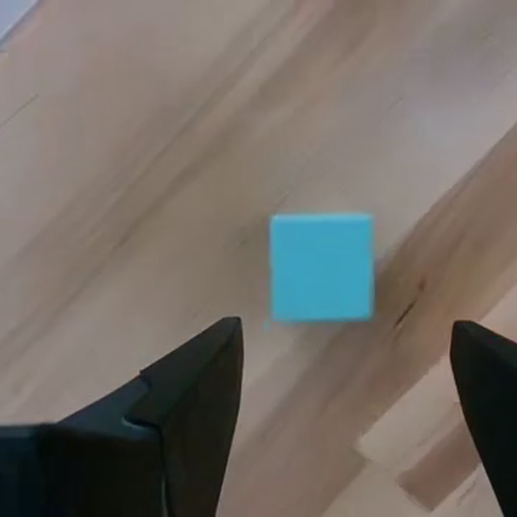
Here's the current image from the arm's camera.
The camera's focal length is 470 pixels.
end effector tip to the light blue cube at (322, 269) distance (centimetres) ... 3.0
